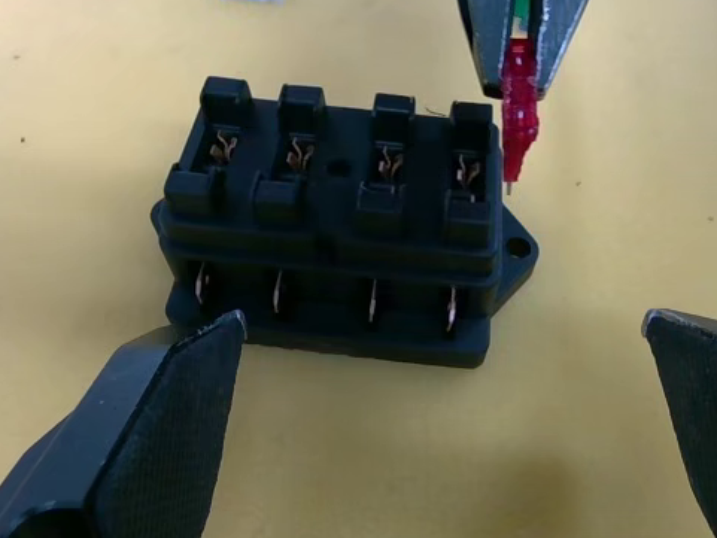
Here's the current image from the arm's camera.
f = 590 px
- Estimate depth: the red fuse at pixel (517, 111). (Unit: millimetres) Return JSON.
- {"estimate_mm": 89}
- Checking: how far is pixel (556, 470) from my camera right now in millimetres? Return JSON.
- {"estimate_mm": 109}
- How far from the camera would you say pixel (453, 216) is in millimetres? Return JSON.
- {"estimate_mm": 104}
